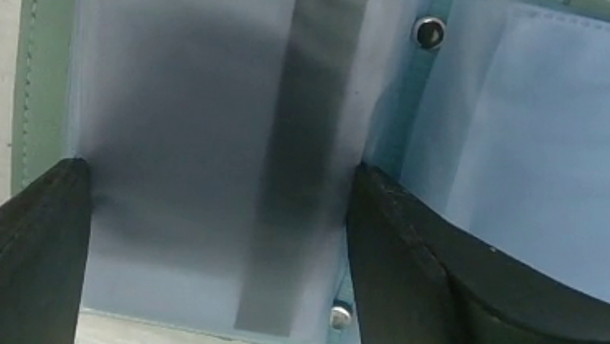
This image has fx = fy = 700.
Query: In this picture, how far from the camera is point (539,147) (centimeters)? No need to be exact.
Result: 14 cm
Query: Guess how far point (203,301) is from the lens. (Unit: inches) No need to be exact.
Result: 7 in
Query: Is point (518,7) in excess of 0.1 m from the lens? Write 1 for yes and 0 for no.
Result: 1
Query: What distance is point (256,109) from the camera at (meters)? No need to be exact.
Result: 0.14 m
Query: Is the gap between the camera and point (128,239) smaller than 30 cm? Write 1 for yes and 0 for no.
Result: 1
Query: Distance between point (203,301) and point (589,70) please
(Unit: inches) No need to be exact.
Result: 4 in
